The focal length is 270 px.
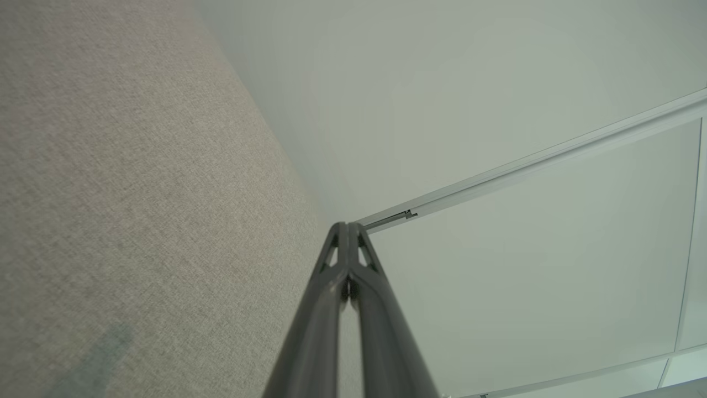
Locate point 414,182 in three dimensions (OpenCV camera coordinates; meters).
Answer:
(0.160, -0.024, 0.699)

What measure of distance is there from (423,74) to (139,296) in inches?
23.71

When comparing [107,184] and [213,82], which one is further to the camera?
[213,82]

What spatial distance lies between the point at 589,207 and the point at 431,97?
1.611 ft

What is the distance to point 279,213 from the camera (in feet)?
1.03

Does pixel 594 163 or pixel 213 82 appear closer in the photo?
pixel 213 82

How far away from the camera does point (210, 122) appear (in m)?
0.26

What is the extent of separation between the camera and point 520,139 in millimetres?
619

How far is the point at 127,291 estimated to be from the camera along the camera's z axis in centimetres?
14.2

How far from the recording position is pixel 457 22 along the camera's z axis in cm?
54.0

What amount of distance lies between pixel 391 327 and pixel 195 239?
0.18m

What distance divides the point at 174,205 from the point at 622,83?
813 mm

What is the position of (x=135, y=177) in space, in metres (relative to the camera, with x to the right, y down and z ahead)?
(-0.137, -0.009, 0.169)

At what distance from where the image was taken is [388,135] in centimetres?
64.9

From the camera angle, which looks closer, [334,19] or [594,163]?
[334,19]

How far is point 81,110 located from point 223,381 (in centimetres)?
18.8

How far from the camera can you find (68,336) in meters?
0.11

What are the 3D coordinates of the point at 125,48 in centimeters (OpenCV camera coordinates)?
(-17.3, -11.0, 20.0)

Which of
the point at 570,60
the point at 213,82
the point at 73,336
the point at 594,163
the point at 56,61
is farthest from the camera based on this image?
the point at 594,163

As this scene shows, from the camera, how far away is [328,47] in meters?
0.58

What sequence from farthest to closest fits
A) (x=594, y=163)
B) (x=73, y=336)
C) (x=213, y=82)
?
(x=594, y=163) → (x=213, y=82) → (x=73, y=336)

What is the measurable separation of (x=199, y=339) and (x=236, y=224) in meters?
0.10

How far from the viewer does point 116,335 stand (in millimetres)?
130
